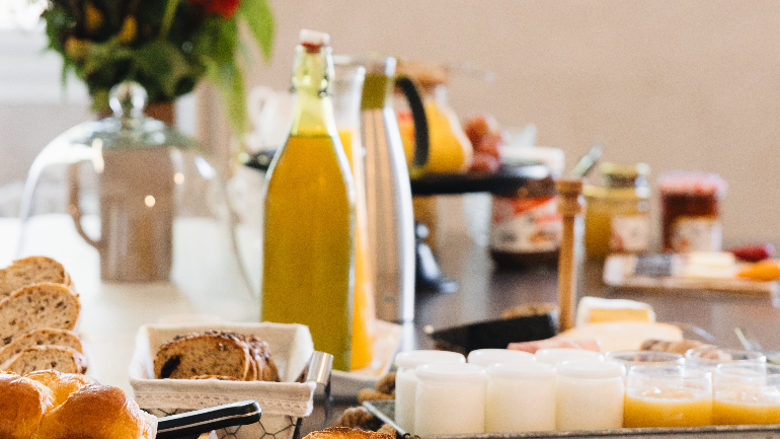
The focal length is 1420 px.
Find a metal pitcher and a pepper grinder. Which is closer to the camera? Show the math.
Metal pitcher: pixel (390, 187), depth ≈ 151.7 cm
Pepper grinder: pixel (567, 247), depth ≈ 137.0 cm
Compare the depths: 137.0 < 151.7
Closer to the camera: pepper grinder
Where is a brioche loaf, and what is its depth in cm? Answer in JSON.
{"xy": [22, 408], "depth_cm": 87.3}
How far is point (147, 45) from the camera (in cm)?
148.5
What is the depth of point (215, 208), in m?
1.509
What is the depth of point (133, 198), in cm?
143.4
